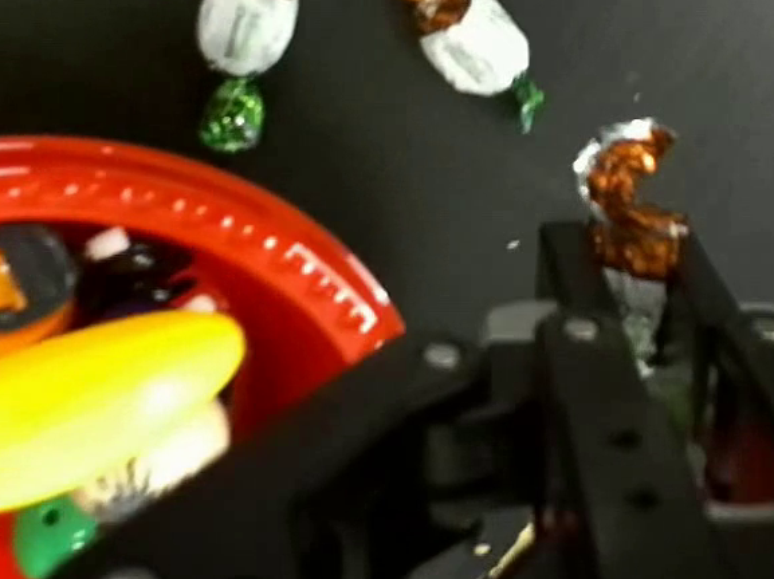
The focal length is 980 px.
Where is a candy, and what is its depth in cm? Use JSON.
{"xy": [466, 28], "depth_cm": 22.9}
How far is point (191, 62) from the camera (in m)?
0.24
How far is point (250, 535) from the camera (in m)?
0.09
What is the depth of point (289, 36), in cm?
23.4
